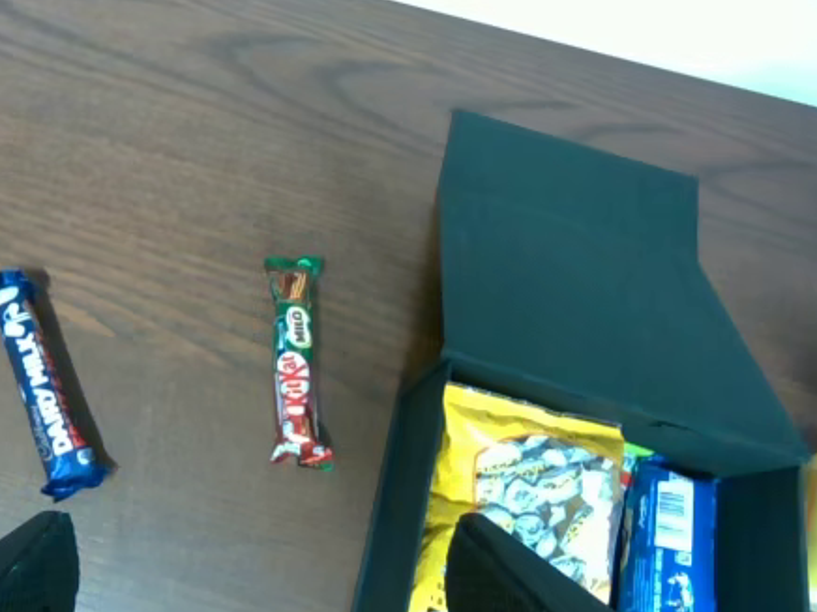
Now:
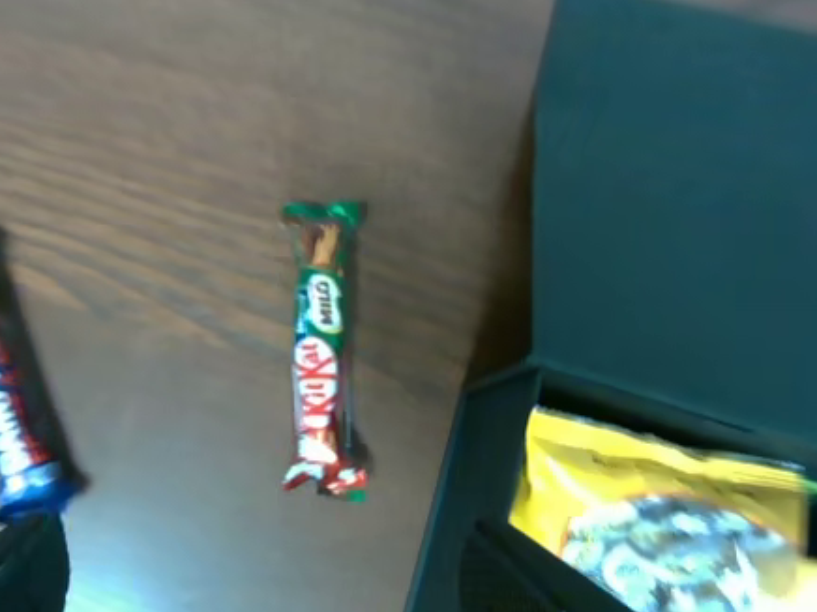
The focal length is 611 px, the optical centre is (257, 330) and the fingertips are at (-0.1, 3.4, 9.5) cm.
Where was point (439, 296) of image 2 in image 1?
[378, 326]
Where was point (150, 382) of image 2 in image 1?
[163, 389]
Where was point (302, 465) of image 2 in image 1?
[285, 444]
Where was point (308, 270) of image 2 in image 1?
[285, 304]
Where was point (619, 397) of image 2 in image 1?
[503, 377]
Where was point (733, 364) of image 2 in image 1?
[573, 356]
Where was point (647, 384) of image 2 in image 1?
[520, 367]
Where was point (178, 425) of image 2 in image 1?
[186, 421]
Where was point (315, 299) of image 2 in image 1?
[291, 324]
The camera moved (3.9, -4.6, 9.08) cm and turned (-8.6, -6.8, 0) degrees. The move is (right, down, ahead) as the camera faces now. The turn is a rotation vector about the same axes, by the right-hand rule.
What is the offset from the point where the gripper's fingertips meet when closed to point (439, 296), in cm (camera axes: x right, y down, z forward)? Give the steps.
Same point in image 1: (378, 326)
Lens distortion: small
Without the rotation = (378, 326) rotated by (8.6, 6.8, 0) degrees = (458, 232)
Shift in y = 232 - 296 = -64 px
Pixels from centre = 232 - 330 = -98 px
Depth = (focal length * move down - pixels from centre * move ahead) / shift = (611 * (-4.6) - (-98) * 9.08) / (-64) = (-2810.6 - (-889.84)) / (-64) = -1920.76 / (-64) = 30.0 cm
Right of the camera = (x - centre x) * depth / focal length = (439 - 257) * 30.0 / 611 = 8.9 cm
Down from the camera = (y - centre y) * depth / focal length = (296 - 330) * 30.0 / 611 = -1.7 cm
From the fingertips = (right, down, depth) - fingertips = (8.9, -1.7, 30.0) - (-0.1, 3.4, 9.5) = (9.0, -5.1, 20.5) cm
Is that point where the fingertips would close? no
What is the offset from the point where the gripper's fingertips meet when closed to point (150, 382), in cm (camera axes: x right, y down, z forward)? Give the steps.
Same point in image 1: (163, 389)
Lens distortion: small
Without the rotation = (163, 389) rotated by (8.6, 6.8, 0) degrees = (237, 297)
Shift in x = 237 - 150 = 87 px
Pixels from centre = 237 - 257 = -20 px
Depth = (focal length * move right - pixels from centre * move ahead) / shift = (611 * 3.9 - (-20) * 9.08) / 87 = (2382.9 - (-181.6)) / 87 = 2564.5 / 87 = 29.5 cm
Right of the camera = (x - centre x) * depth / focal length = (150 - 257) * 29.5 / 611 = -5.2 cm
Down from the camera = (y - centre y) * depth / focal length = (382 - 330) * 29.5 / 611 = 2.5 cm
From the fingertips = (right, down, depth) - fingertips = (-5.2, 2.5, 29.5) - (-0.1, 3.4, 9.5) = (-5.1, -0.9, 20.0) cm
Is that point where the fingertips would close? no
